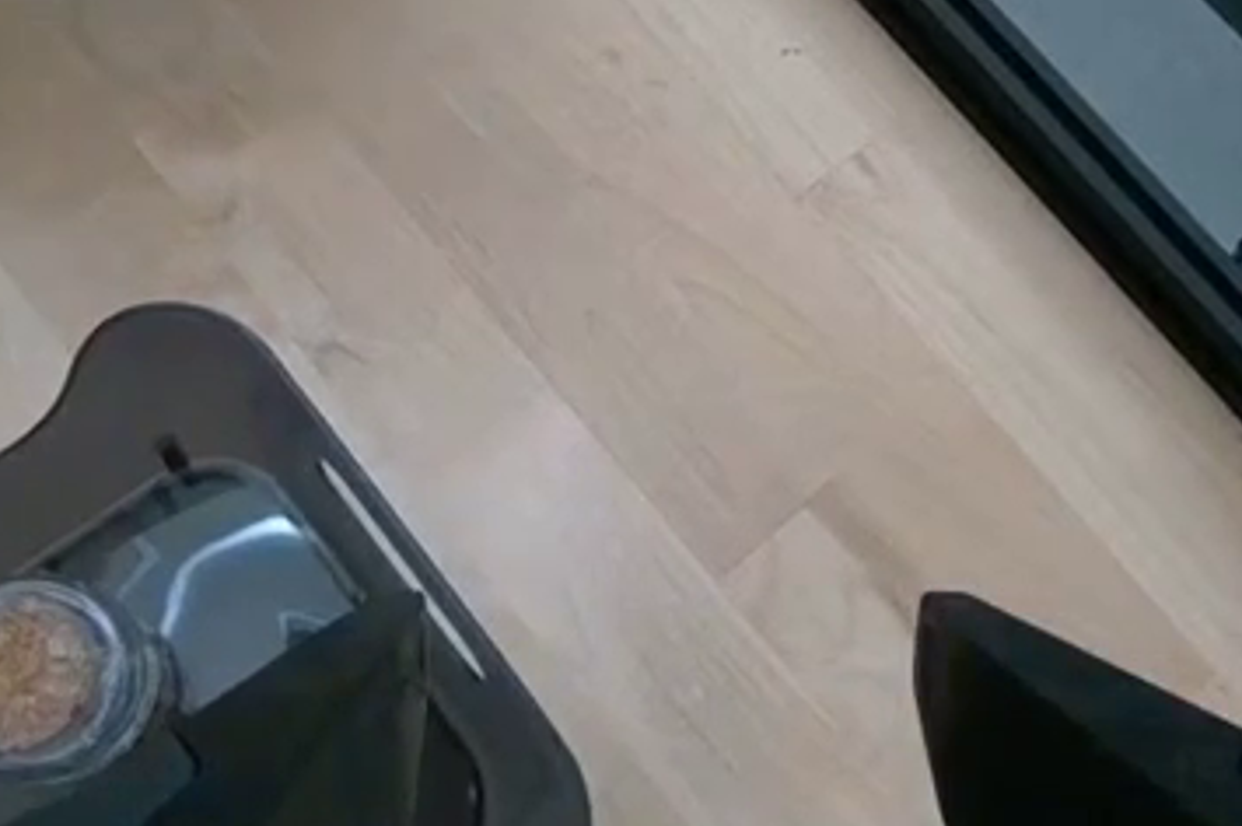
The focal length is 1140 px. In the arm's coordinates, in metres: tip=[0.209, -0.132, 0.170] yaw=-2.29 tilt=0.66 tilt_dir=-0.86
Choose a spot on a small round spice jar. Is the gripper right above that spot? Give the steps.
Small round spice jar: at (47, 673)
Going straight down, the gripper lands at: (529, 726)
Offset right in the image: about -0.095 m
Offset up in the image: about 0.005 m
Image right, in the arm's axes = (cos(yaw), sin(yaw)) = (cos(-2.29), sin(-2.29)) = (-0.659, -0.752)
Image up, in the arm's axes = (-sin(yaw), cos(yaw)) = (0.752, -0.659)
Move = offset right * image right + offset up * image up = -0.095 * (-0.659, -0.752) + 0.005 * (0.752, -0.659) = (0.066, 0.068) m
Goal = tip + move = (0.209, -0.132) + (0.066, 0.068) = (0.275, -0.064) m
Length of the move = sqrt(0.066^2 + 0.068^2) = 0.095 m
Lined up (within 0.02 m)? 0.095 >= 0.02, so no
